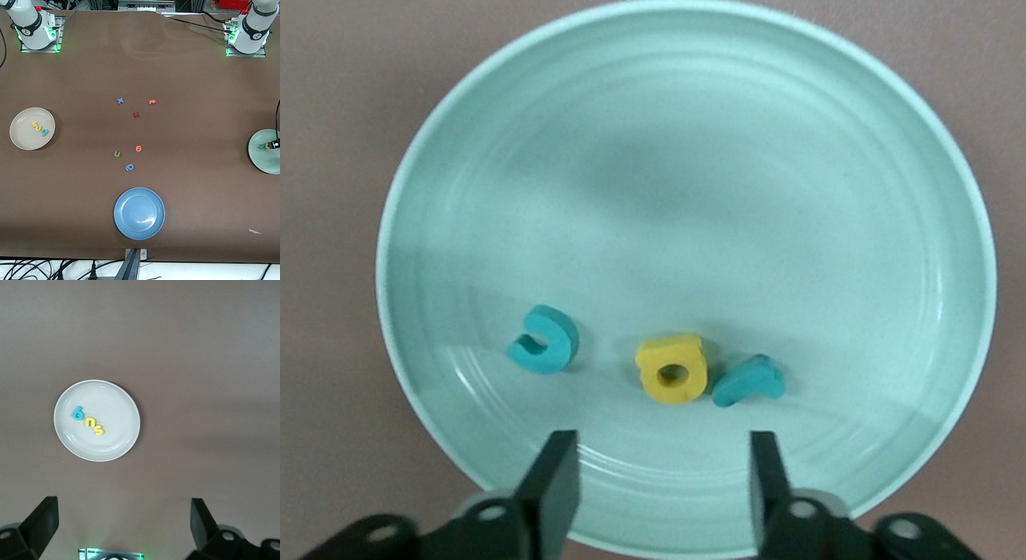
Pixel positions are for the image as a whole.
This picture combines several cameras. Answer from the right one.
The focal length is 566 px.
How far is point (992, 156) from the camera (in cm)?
18.9
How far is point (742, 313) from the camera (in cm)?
20.5
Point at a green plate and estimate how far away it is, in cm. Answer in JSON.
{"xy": [693, 153], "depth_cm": 18.5}
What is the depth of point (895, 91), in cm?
15.7
